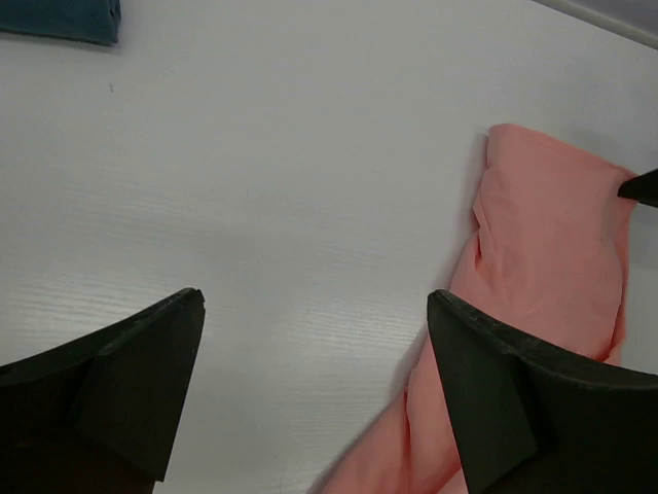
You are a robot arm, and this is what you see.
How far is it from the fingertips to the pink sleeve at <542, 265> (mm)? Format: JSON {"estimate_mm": 276}
